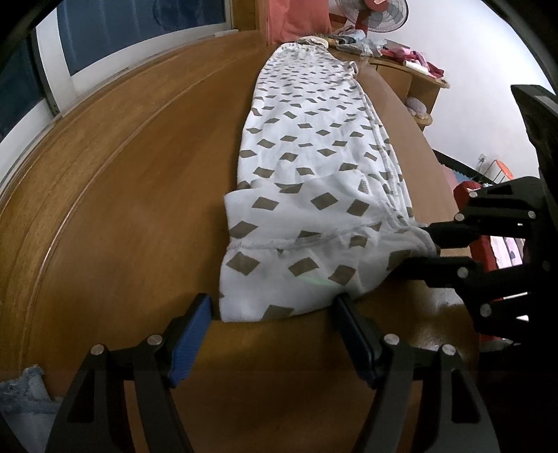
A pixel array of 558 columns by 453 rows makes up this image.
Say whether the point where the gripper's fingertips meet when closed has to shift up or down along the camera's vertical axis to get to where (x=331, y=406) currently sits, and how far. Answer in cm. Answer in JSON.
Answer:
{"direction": "down", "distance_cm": 6.5}

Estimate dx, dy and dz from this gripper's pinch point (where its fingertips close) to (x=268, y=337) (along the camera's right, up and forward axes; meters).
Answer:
(-0.004, -0.025, -0.015)

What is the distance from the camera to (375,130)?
0.643 ft

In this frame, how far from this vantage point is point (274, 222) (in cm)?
13.1

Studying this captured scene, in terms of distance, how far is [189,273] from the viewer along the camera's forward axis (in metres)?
0.136

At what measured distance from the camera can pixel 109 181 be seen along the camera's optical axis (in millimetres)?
189

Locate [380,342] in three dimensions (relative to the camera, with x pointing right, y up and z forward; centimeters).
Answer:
(4.2, -4.3, 7.1)

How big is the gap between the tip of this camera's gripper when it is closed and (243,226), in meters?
0.045

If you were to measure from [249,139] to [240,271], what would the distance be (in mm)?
135

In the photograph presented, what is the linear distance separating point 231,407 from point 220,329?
0.050 m

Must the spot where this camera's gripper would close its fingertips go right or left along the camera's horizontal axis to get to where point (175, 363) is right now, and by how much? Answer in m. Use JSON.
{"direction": "left", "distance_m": 0.038}

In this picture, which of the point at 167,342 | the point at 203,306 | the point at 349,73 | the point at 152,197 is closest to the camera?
the point at 167,342

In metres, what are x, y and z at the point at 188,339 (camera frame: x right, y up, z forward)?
(-0.039, -0.046, 0.080)

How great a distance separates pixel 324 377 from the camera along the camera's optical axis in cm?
10.2

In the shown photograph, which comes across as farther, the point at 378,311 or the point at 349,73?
the point at 349,73

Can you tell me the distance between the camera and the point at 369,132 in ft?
0.646

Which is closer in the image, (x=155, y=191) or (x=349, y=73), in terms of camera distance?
(x=155, y=191)

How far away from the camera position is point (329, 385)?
0.325 ft

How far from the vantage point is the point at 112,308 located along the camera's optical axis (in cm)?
12.0

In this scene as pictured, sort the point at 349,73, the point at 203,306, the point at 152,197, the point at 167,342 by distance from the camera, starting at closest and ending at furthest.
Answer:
the point at 167,342
the point at 203,306
the point at 152,197
the point at 349,73

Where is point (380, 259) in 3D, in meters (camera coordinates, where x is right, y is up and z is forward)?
(0.060, -0.014, 0.112)

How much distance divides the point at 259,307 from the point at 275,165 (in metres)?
0.115

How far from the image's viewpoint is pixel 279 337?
4.54 inches

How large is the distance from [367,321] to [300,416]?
7.0 cm

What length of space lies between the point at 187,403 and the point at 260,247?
110mm
